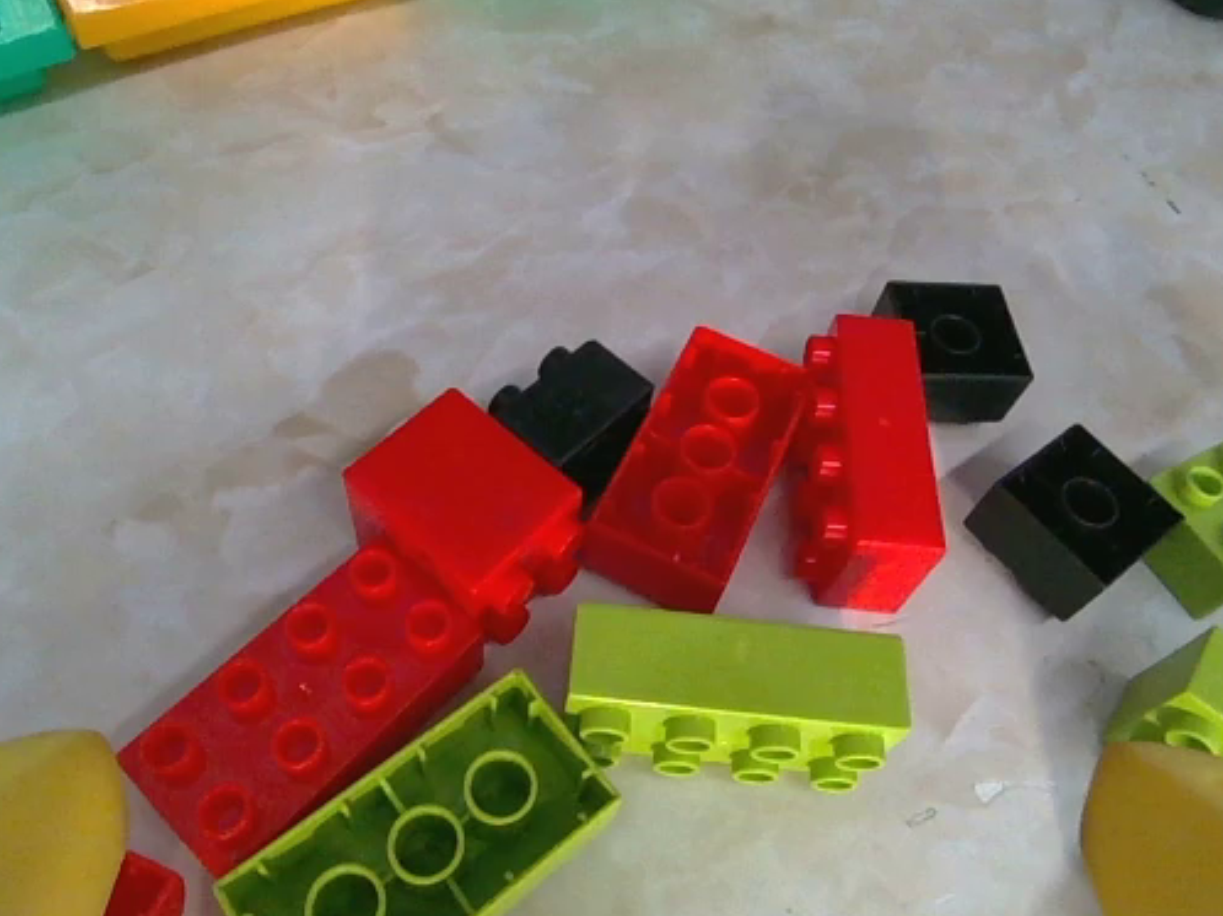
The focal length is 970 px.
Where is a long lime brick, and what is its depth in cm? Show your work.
Pixel: (740, 688)
Opposite edges: (568, 681), (910, 718)
Apparent span = sqrt((910 - 568)**2 + (718 - 681)**2) = 344 px
Real span ~ 6.3 cm
Distance from the camera = focal length * real span / apparent span = 970 * 6.3 / 344 = 17.8 cm
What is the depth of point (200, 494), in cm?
22.5
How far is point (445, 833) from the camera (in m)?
0.170
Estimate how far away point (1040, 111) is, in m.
0.340
